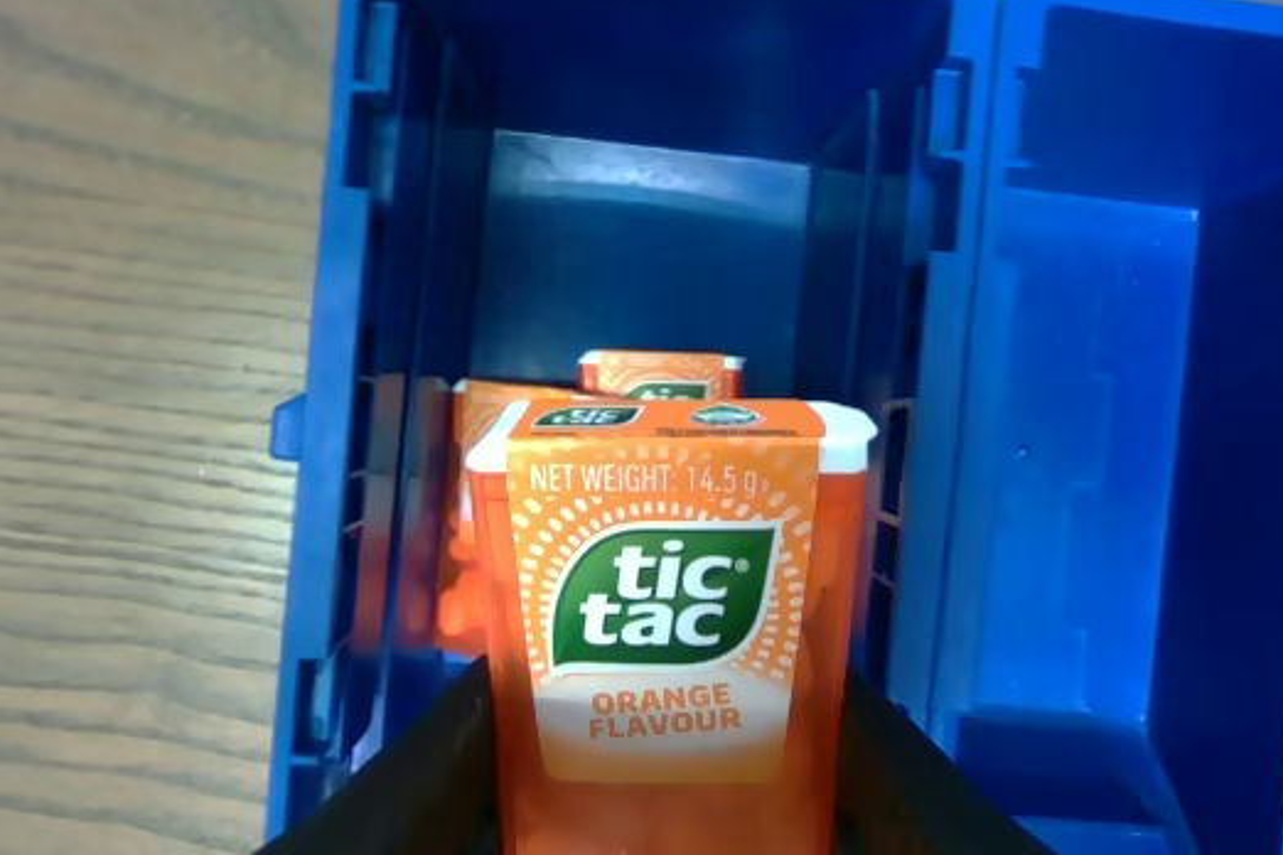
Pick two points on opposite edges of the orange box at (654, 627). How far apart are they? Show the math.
Actual size ~ 3.5 cm
Edge pixels: (490, 627), (849, 627)
Size in the image = 849 - 490 = 359 px
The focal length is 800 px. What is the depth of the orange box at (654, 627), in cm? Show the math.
Distance from the camera = focal length * actual size / size in the image = 800 * 3.5 / 359 = 7.8 cm
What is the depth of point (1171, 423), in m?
0.205
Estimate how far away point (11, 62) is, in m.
0.194
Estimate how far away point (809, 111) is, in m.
0.168
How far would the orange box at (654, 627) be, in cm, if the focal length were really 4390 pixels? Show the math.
Distance from the camera = focal length * actual size / size in the image = 4390 * 3.5 / 359 = 42.8 cm
